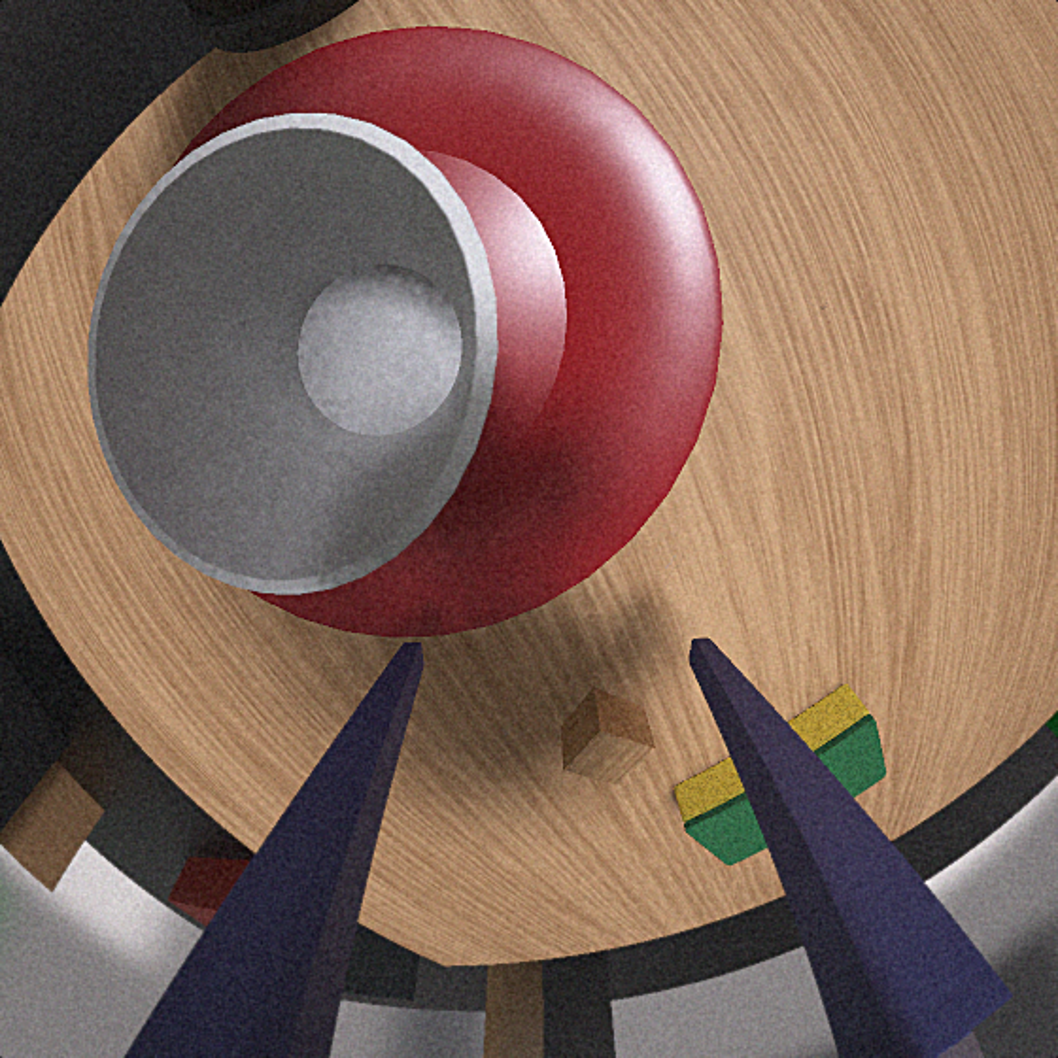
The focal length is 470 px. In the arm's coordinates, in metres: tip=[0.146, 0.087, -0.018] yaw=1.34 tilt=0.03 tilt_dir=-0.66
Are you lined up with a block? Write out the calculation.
Block: pixel (605, 737)
Where the gripper would land: (552, 576)
Offset right in the image ≈ 0.021 m
Offset up in the image ≈ -0.065 m
Image right, in the arm's axes = (cos(yaw), sin(yaw)) = (cos(1.34), sin(1.34)) = (0.229, 0.973)
Image up, in the arm's axes = (-sin(yaw), cos(yaw)) = (-0.973, 0.229)
Move = offset right * image right + offset up * image up = 0.021 * (0.229, 0.973) + (-0.065) * (-0.973, 0.229) = (0.068, 0.006) m
Goal = tip + move = (0.146, 0.087) + (0.068, 0.006) = (0.214, 0.093) m
Length of the move = sqrt(0.068^2 + 0.006^2) = 0.068 m
Lined up (within 0.02 m)? 0.068 >= 0.02, so no
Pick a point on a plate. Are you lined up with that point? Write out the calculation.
Plate: pixel (567, 314)
Where the gripper would land: (552, 576)
Offset right in the image ≈ 0.005 m
Offset up in the image ≈ 0.083 m
Image right, in the arm's axes = (cos(yaw), sin(yaw)) = (cos(1.34), sin(1.34)) = (0.229, 0.973)
Image up, in the arm's axes = (-sin(yaw), cos(yaw)) = (-0.973, 0.229)
Move = offset right * image right + offset up * image up = 0.005 * (0.229, 0.973) + 0.083 * (-0.973, 0.229) = (-0.080, 0.024) m
Goal = tip + move = (0.146, 0.087) + (-0.080, 0.024) = (0.066, 0.111) m
Length of the move = sqrt((-0.080)^2 + 0.024^2) = 0.084 m
Lined up (within 0.02 m)? 0.084 >= 0.02, so no
